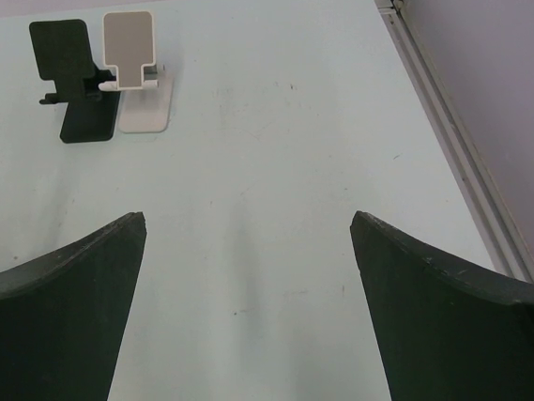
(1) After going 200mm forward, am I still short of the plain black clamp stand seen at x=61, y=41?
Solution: yes
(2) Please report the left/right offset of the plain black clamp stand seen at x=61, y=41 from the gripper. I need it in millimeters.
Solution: left: 222
